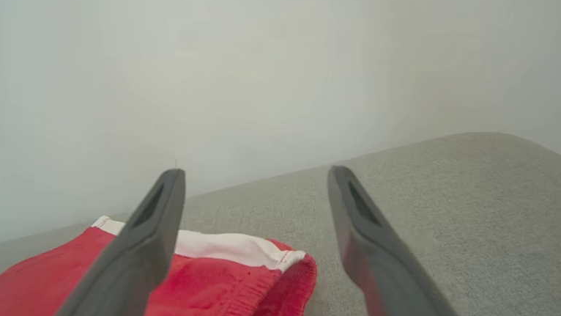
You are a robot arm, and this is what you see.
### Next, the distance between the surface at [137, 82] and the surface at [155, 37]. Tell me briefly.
I'd say 8.0 cm.

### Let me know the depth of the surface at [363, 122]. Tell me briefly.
Roughly 63.7 cm from the viewpoint.

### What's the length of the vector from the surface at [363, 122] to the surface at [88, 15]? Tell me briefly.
I get 48.0 cm.

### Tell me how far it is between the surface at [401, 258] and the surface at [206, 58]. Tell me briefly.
I'd say 56.1 cm.

